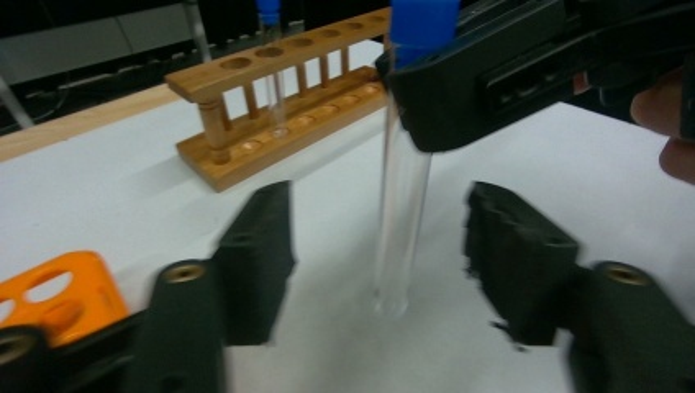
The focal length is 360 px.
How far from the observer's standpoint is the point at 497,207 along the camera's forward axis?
8.8 cm

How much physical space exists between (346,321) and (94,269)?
0.425ft

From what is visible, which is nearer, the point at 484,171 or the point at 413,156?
the point at 413,156

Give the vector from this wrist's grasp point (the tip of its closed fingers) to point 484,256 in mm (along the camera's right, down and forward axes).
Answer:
(26, 8, -21)

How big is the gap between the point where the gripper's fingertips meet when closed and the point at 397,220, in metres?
0.006

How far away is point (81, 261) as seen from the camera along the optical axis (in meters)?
0.17

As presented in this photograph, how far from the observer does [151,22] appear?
150.3 cm

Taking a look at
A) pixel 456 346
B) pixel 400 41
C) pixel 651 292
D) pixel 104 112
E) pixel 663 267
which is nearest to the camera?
pixel 651 292

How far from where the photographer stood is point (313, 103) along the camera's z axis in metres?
0.36

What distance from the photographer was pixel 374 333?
0.642 ft

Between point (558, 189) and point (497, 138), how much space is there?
0.254ft

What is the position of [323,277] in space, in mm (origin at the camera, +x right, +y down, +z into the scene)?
(-15, 50, 223)

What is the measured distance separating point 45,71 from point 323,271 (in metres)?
1.67

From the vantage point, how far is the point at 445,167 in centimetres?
30.4

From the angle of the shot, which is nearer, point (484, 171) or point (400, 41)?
point (400, 41)

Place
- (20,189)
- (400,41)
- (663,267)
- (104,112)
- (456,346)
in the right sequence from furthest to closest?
(104,112)
(20,189)
(663,267)
(456,346)
(400,41)

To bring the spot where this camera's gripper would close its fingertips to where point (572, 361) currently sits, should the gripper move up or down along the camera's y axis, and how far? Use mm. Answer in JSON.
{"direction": "down", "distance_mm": 25}

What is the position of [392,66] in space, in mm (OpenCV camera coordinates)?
(12, -35, 95)

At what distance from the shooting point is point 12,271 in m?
0.23

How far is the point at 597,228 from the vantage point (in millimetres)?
252

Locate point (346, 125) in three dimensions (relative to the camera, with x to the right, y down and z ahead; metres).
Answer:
(-0.001, -0.072, 0.354)

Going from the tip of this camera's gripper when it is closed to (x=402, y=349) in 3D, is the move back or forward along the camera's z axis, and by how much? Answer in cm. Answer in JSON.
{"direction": "forward", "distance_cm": 7.6}

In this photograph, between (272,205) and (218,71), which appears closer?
(272,205)

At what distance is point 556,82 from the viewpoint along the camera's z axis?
3.25 inches

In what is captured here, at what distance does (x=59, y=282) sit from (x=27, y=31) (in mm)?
1553

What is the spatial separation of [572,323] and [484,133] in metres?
0.05

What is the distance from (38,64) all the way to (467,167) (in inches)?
66.01
